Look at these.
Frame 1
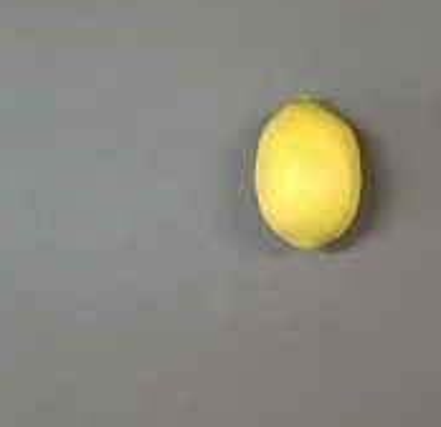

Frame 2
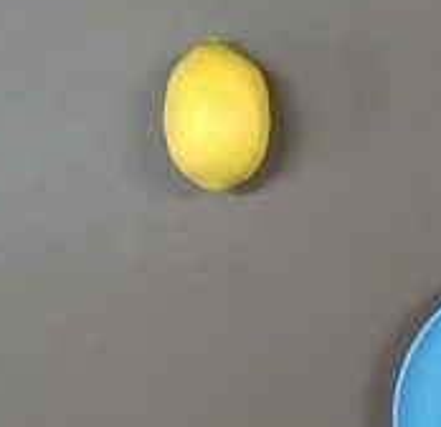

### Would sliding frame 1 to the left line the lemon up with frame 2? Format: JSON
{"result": "yes"}

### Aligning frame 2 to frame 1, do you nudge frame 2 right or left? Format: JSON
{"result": "right"}

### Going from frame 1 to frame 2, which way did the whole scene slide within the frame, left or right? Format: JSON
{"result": "left"}

